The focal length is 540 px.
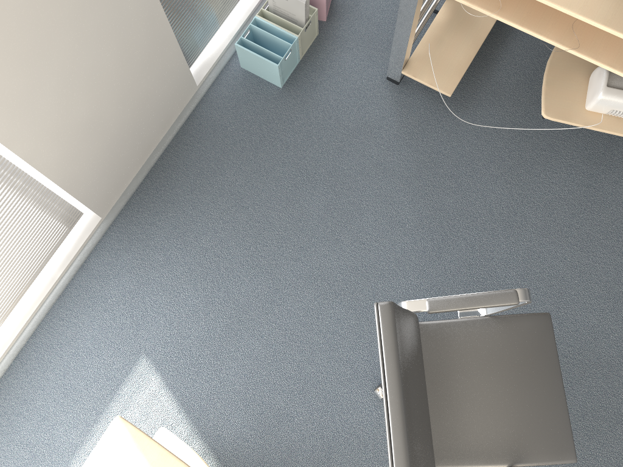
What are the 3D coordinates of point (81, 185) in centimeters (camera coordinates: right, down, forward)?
(-96, -20, 225)

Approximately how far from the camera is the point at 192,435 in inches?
90.3

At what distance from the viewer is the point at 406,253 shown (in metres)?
2.48

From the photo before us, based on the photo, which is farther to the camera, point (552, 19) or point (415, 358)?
point (552, 19)

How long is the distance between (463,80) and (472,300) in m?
1.46

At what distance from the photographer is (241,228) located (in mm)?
2539

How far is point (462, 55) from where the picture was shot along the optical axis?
2.60 metres

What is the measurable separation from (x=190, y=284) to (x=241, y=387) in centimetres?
52

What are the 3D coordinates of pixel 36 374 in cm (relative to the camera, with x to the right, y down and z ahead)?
(-121, 63, 238)

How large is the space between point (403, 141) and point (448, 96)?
1.10ft

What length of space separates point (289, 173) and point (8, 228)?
3.98ft

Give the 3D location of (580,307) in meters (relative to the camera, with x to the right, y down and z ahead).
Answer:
(1.19, 0.33, 2.39)

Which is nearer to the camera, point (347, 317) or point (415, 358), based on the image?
point (415, 358)

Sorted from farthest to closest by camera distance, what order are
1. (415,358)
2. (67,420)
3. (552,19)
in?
(67,420), (552,19), (415,358)

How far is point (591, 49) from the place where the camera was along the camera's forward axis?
6.27 ft

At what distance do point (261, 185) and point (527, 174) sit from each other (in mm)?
1270

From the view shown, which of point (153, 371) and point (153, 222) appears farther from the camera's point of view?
point (153, 222)

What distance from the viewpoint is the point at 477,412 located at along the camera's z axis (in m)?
1.78

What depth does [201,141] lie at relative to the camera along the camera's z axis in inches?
105

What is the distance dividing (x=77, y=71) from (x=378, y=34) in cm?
155

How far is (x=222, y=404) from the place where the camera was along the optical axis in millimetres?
2323

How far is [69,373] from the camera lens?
238 cm

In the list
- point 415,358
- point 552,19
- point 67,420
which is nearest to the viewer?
point 415,358
